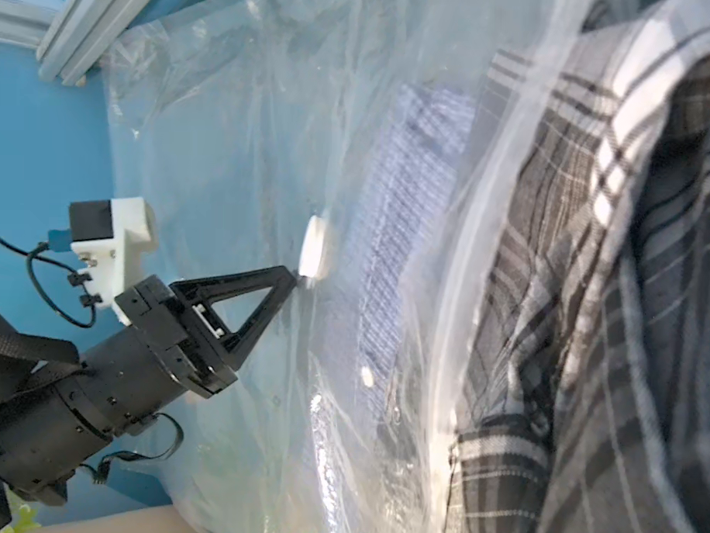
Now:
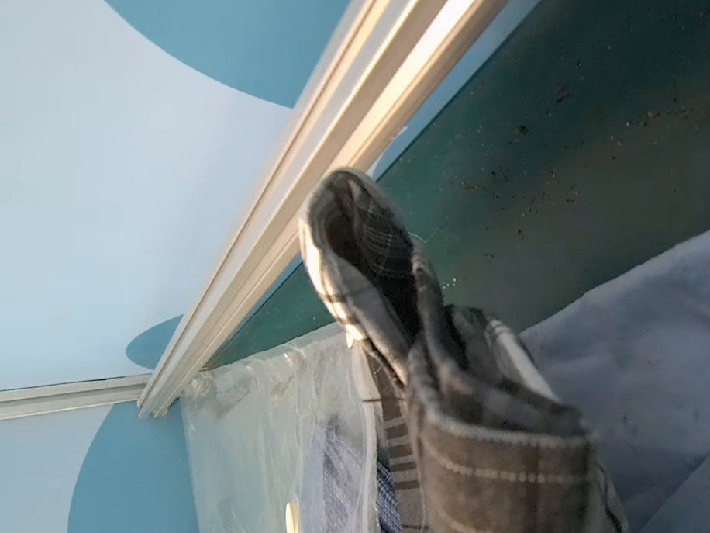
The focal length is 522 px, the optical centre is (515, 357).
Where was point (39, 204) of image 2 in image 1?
out of view
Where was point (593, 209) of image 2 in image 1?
out of view
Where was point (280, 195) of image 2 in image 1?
out of view
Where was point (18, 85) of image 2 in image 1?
out of view
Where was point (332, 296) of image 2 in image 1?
moved
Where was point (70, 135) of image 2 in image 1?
out of view
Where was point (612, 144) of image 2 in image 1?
out of view
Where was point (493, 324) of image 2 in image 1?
moved
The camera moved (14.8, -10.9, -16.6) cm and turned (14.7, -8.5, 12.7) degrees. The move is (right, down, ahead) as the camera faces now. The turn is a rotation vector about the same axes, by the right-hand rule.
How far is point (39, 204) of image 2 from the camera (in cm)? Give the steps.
Match in image 1: out of view, so can't triangulate
Estimated depth ≈ 33.9 cm
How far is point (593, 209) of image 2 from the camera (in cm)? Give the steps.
Match in image 1: out of view, so can't triangulate
Estimated depth ≈ 23.1 cm
